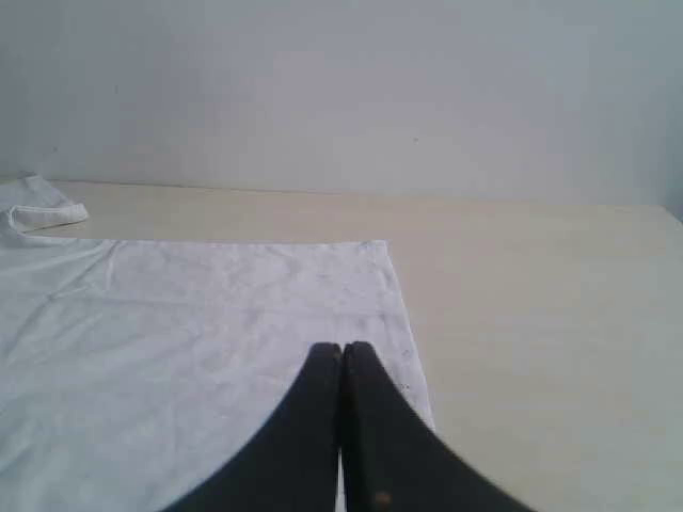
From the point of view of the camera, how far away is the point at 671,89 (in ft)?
1.931

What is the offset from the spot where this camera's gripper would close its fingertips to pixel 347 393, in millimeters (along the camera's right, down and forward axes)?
(2, -3, -24)

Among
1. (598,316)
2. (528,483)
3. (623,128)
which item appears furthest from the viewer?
(623,128)

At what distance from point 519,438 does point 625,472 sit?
0.216ft

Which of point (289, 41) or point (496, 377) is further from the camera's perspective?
point (289, 41)

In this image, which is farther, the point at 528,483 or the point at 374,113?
the point at 374,113

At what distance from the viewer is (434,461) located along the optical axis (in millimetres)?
72

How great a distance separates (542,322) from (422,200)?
0.863ft

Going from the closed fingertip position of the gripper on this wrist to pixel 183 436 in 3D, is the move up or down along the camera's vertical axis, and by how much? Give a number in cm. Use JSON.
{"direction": "down", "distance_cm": 10.0}

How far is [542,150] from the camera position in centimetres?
64.0

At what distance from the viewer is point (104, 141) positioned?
25.65 inches

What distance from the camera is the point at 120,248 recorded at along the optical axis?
0.553 meters

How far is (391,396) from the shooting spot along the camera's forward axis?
0.091 m

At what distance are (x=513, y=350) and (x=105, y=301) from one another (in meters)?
0.356

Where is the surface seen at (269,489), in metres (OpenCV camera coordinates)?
(-0.009, 0.031, 0.064)

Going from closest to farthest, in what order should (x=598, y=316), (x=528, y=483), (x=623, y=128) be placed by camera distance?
(x=528, y=483) → (x=598, y=316) → (x=623, y=128)

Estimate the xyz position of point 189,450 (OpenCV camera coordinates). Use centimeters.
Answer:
(-9.6, 13.7, 33.9)

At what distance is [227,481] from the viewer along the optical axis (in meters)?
0.066

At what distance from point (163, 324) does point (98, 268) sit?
4.69 inches

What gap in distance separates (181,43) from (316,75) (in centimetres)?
15.0

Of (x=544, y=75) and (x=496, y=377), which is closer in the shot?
(x=496, y=377)

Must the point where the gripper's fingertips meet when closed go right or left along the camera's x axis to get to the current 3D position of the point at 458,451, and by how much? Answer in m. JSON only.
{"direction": "right", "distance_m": 0.078}

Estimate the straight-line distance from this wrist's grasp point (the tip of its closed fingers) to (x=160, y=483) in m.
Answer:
0.252

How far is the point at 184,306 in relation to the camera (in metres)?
0.469

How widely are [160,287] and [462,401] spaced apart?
0.288m

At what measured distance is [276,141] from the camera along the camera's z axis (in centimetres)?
64.5

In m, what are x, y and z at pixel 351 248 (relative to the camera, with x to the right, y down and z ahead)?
(0.012, 0.013, 0.575)
